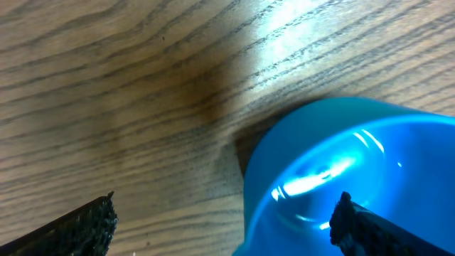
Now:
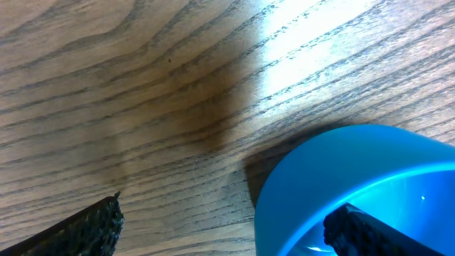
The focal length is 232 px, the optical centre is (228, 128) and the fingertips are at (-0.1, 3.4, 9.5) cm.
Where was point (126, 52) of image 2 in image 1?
[123, 30]
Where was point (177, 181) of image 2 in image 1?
[172, 155]
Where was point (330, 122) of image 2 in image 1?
[314, 97]
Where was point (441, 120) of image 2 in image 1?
[417, 95]
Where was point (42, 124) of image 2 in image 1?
[44, 100]
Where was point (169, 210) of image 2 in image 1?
[165, 183]
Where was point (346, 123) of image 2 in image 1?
[328, 98]
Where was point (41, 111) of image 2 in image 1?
[43, 87]
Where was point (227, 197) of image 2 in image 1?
[219, 170]
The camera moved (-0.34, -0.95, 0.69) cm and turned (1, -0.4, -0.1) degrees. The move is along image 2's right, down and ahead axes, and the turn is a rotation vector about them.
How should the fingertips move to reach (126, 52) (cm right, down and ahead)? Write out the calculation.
Same point in image 1: (123, 30)
Lens distortion: small, but the parallax is too slight for a reliable depth
Depth by eye ≈ 8.8 cm
Right of the camera = (x - centre x) * depth / focal length = (126 - 228) * 8.8 / 232 = -3.9 cm
Down from the camera = (y - centre y) * depth / focal length = (52 - 128) * 8.8 / 232 = -2.9 cm
Offset = (right, down, depth) - fingertips = (-3.9, -2.9, 8.8) - (-0.1, 3.4, 9.5) = (-3.8, -6.3, -0.7) cm
Between the fingers? no
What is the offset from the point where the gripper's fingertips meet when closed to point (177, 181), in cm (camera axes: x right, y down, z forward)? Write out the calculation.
Same point in image 1: (172, 155)
Lens distortion: small
With the camera's turn undone = (172, 155) rotated by (-1, 0.4, 0.1) degrees = (174, 159)
Parallax in y = 159 - 181 = -22 px
Pixels from centre = 159 - 128 = 31 px
Depth = (focal length * move down - pixels from centre * move ahead) / parallax = (232 * (-0.95) - 31 * 0.69) / (-22) = (-220.4 - 21.39) / (-22) = -241.79 / (-22) = 11.0 cm
Right of the camera = (x - centre x) * depth / focal length = (177 - 228) * 11.0 / 232 = -2.4 cm
Down from the camera = (y - centre y) * depth / focal length = (181 - 128) * 11.0 / 232 = 2.5 cm
Offset = (right, down, depth) - fingertips = (-2.4, 2.5, 11.0) - (-0.1, 3.4, 9.5) = (-2.3, -0.9, 1.5) cm
Between the fingers? no
